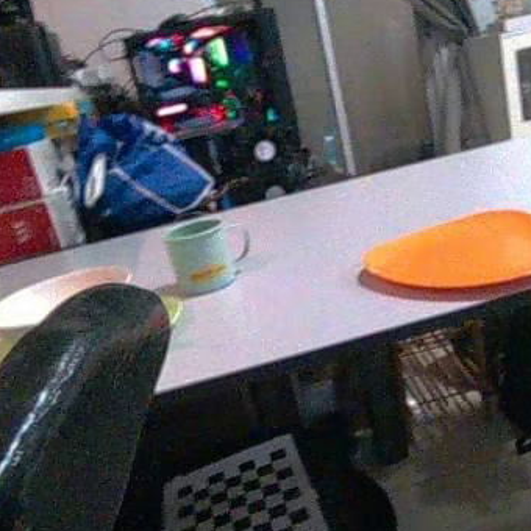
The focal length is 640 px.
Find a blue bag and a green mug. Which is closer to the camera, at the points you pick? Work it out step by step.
Blue bag: pixel (139, 181), depth ≈ 126.7 cm
Green mug: pixel (205, 264), depth ≈ 77.0 cm
Depths: 77.0 < 126.7
Closer to the camera: green mug
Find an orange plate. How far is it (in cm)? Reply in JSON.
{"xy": [500, 247], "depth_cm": 69.8}
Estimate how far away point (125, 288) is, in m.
0.10
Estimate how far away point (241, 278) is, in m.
0.81
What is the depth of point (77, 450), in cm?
7.1
